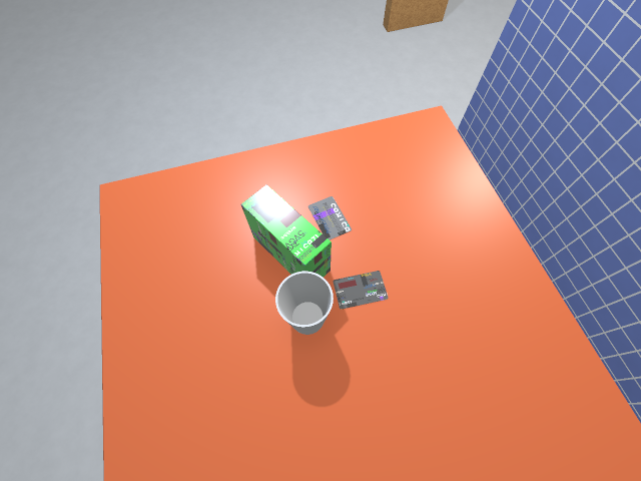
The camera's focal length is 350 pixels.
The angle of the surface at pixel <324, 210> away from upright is 90 deg.
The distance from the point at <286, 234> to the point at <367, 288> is 18.0 cm.
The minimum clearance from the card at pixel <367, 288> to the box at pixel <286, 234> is 1.6 cm.
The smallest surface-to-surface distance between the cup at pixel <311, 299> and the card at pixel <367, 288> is 2.7 cm.
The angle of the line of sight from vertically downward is 27 deg.
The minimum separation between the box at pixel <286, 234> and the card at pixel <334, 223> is 3.8 cm.
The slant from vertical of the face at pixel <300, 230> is 90 deg.
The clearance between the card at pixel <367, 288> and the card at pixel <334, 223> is 7.7 cm.
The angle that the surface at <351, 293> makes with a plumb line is 90 deg.
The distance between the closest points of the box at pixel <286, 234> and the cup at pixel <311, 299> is 0.5 cm.
